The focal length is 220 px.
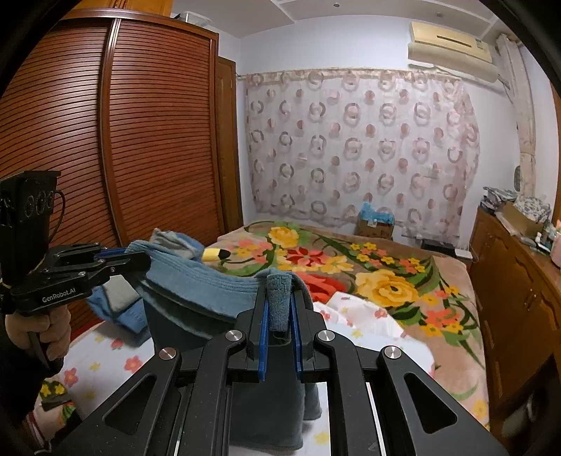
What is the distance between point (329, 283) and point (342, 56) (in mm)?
1909

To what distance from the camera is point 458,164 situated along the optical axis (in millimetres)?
1356

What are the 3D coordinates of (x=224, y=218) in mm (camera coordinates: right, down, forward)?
(-336, -167, 1432)

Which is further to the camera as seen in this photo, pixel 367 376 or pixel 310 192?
pixel 310 192

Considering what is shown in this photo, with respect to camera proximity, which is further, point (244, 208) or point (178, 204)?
point (244, 208)

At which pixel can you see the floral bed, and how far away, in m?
(386, 281), 0.980 m

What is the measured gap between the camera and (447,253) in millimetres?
1522

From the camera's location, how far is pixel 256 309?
10.1cm

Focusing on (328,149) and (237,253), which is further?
(328,149)

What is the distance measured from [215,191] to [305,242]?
0.606 m

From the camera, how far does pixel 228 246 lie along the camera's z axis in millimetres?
1230

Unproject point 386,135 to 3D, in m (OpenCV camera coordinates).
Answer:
(0.924, -0.910, 1.590)

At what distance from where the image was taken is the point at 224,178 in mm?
1371

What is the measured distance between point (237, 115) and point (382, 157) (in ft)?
4.902

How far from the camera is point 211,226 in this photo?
1326 millimetres

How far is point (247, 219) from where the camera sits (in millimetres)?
2514

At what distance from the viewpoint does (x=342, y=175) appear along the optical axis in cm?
191.0

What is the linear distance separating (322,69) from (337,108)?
0.407m
